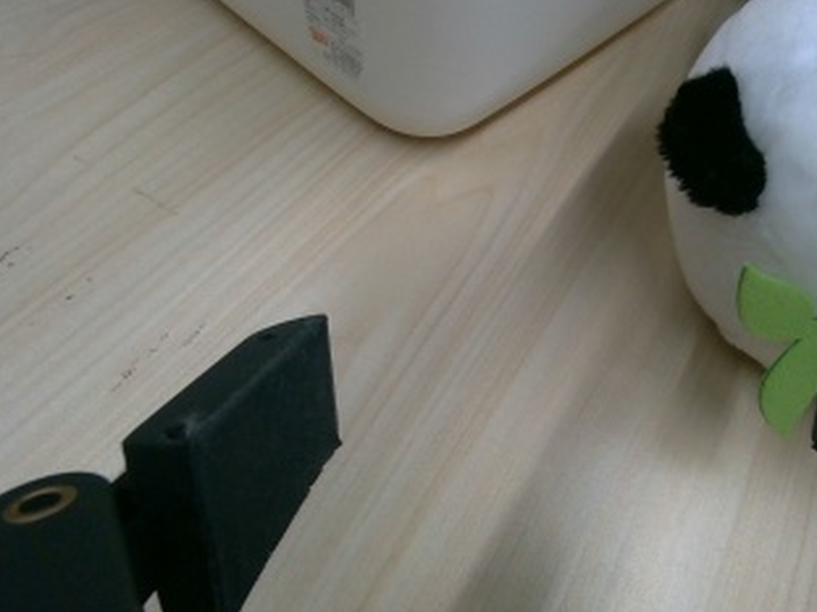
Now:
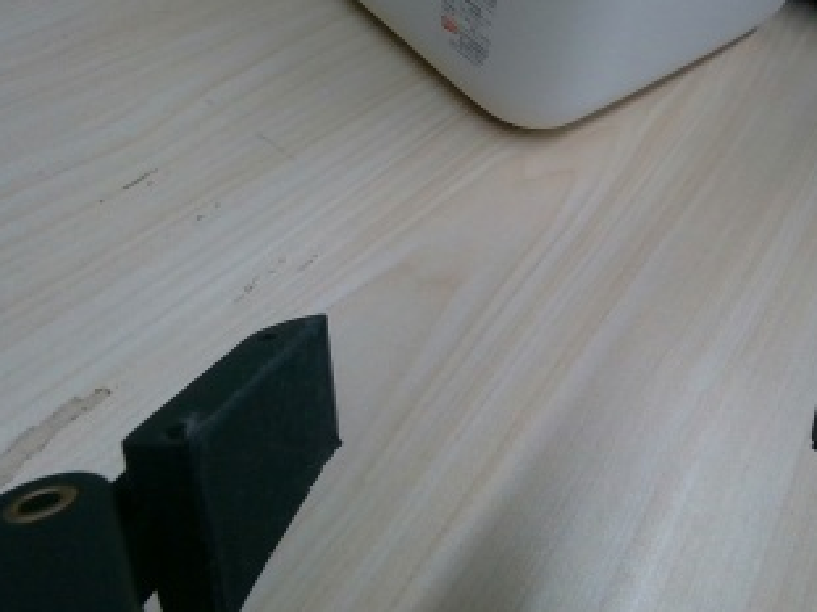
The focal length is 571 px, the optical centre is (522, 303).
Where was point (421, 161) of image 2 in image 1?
[320, 196]
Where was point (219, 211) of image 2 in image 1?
[92, 287]
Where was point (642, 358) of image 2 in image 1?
[573, 395]
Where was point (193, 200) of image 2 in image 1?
[61, 278]
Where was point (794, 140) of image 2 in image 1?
hidden
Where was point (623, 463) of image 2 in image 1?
[553, 521]
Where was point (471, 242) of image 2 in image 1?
[378, 285]
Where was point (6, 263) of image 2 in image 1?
out of view
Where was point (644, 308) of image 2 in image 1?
[575, 336]
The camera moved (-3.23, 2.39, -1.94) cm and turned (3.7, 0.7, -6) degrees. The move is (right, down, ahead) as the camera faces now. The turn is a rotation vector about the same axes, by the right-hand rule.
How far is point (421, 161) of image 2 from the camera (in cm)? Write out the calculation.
Same point in image 1: (320, 196)
Lens distortion: small
Corrected for the turn = (320, 196) rotated by (-3.7, -0.7, 6) degrees = (325, 213)
Parallax in x = 325 - 421 = -96 px
Pixels from centre = 325 - 522 = -197 px
Depth = (focal length * move right - pixels from centre * move ahead) / parallax = (571 * (-3.23) - (-197) * (-1.94)) / (-96) = (-1844.33 - 382.18) / (-96) = -2226.51 / (-96) = 23.2 cm
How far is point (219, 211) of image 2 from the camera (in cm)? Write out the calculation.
Same point in image 1: (92, 287)
Lens distortion: small
Corrected for the turn = (92, 287) rotated by (-3.7, -0.7, 6) degrees = (84, 278)
Parallax in x = 84 - 219 = -135 px
Pixels from centre = 84 - 522 = -438 px
Depth = (focal length * move right - pixels from centre * move ahead) / parallax = (571 * (-3.23) - (-438) * (-1.94)) / (-135) = (-1844.33 - 849.72) / (-135) = -2694.05 / (-135) = 20.0 cm
